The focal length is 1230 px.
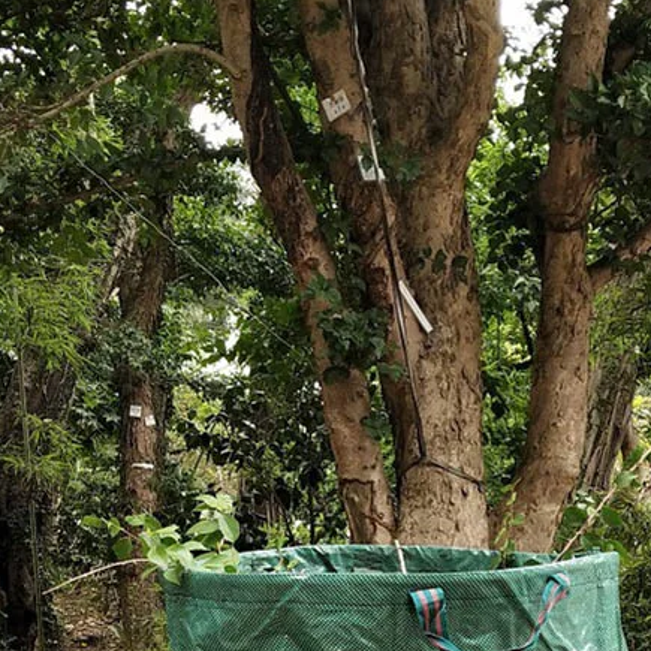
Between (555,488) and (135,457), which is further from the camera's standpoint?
(135,457)

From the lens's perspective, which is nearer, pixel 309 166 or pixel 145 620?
pixel 309 166

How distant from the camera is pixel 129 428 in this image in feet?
24.8

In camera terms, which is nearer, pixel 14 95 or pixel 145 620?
pixel 14 95

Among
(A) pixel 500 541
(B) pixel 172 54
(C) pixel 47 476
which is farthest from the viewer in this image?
(C) pixel 47 476

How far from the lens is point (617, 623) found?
2217 mm

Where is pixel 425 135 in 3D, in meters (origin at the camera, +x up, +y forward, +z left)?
(0.61, 3.99, -0.33)

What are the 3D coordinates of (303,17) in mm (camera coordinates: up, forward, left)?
(946, 3864, 65)

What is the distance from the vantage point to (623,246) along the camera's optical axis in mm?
4242

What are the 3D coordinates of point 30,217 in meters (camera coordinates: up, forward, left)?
(0.39, 4.63, 1.07)

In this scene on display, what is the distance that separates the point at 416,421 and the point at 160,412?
15.1 feet

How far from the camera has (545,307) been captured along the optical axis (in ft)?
13.6

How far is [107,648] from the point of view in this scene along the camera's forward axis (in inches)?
306

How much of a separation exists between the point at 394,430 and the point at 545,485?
22.5 inches

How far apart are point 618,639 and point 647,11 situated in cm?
270

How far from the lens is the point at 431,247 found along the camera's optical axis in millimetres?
3883

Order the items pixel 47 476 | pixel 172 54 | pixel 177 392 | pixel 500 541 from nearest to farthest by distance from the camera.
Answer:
pixel 500 541 → pixel 172 54 → pixel 47 476 → pixel 177 392

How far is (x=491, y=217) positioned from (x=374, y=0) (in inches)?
42.9

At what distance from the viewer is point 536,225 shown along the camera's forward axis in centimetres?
424

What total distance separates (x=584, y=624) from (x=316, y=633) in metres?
0.47

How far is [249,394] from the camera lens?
25.9 feet

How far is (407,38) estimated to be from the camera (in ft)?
13.1

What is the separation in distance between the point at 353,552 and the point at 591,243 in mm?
2473
